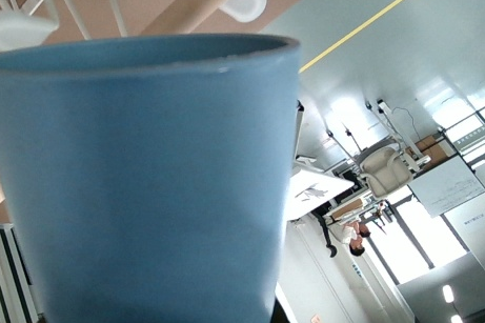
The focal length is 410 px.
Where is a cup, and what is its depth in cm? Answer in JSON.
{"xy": [143, 149], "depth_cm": 7.2}
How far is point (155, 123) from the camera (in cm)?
7.0
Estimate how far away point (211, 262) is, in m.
0.088
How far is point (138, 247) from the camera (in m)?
0.082
